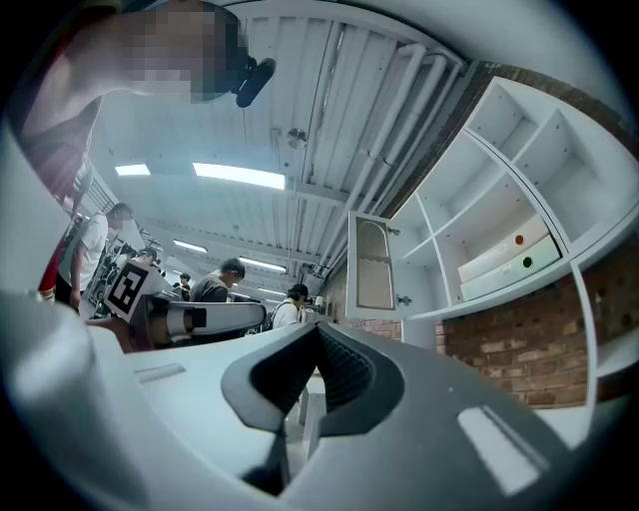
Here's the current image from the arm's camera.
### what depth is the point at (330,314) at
That's 2.77 metres.

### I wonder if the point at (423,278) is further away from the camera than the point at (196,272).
no

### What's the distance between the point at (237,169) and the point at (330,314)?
Around 2.74 metres.

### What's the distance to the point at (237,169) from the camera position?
Its depth is about 1.36 metres.

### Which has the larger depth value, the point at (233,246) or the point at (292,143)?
That would be the point at (233,246).

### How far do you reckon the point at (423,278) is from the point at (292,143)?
I'd say 1.40 metres.

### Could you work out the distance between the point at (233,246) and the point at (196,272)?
Roughly 2.10 metres in a straight line.

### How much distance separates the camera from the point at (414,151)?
It's roughly 1.01 metres from the lens.

